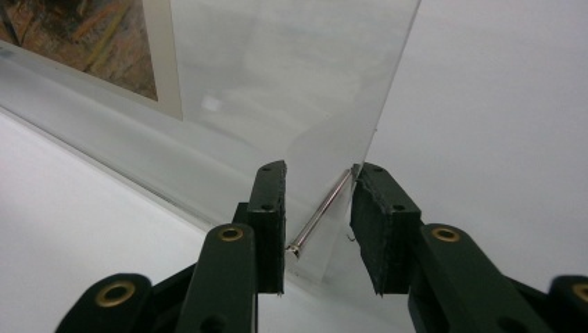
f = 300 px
the spot at (326, 254) or the spot at (531, 199) in front	the spot at (326, 254)
straight-line distance the spot at (326, 254) to the spot at (509, 46)	24.0 cm
estimated depth of the spot at (516, 25)	26.5 cm
spatial distance the spot at (448, 153) to the spot at (115, 121)	22.1 cm
the spot at (47, 247) camera range	15.1 cm
the spot at (531, 199) to the spot at (47, 247) dist	25.5 cm
